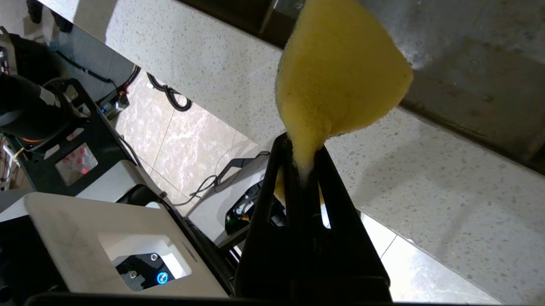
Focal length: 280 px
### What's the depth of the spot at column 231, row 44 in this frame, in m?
approx. 0.314 m

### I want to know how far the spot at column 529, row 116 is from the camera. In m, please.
approx. 0.356 m

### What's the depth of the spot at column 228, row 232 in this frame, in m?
approx. 1.124 m

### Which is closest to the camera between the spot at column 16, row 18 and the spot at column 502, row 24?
the spot at column 502, row 24

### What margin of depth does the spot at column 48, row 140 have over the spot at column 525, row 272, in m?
approx. 0.236 m

